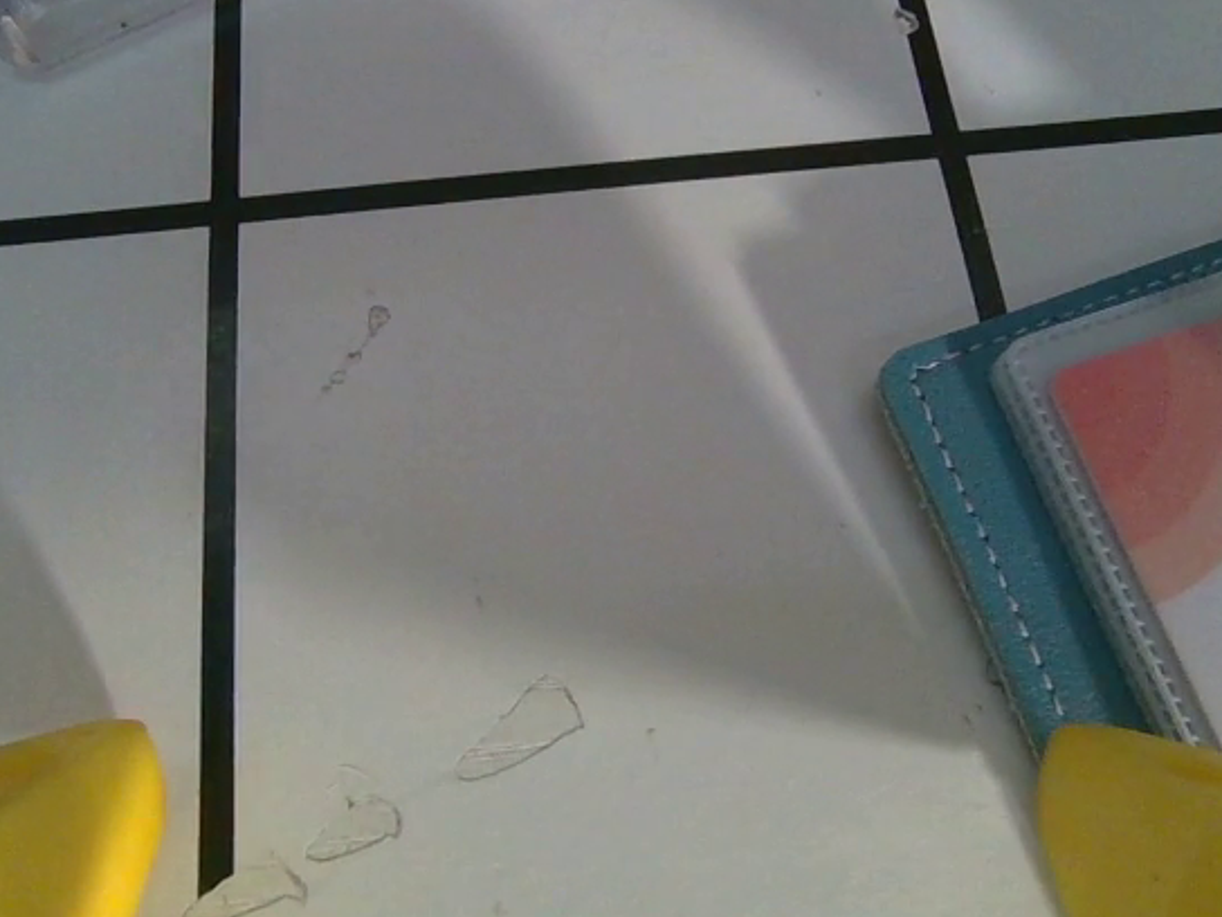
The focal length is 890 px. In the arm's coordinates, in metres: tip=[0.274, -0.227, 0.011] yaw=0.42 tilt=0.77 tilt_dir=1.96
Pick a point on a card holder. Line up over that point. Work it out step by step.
Card holder: at (971, 509)
Going straight down, the gripper lands at: (595, 767)
Gap right in the image ~ 0.044 m
Gap up in the image ~ 0.029 m
Image right, in the arm's axes = (cos(yaw), sin(yaw)) = (cos(0.42), sin(0.42)) = (0.913, 0.408)
Image up, in the arm's axes = (-sin(yaw), cos(yaw)) = (-0.408, 0.913)
Move = gap right * image right + gap up * image up = 0.044 * (0.913, 0.408) + 0.029 * (-0.408, 0.913) = (0.028, 0.044) m
Goal = tip + move = (0.274, -0.227) + (0.028, 0.044) = (0.302, -0.183) m
Distance to move = sqrt(0.028**2 + 0.044**2) = 0.052 m
Lined up before moving (within 0.02 m)? 0.052 >= 0.02, so no
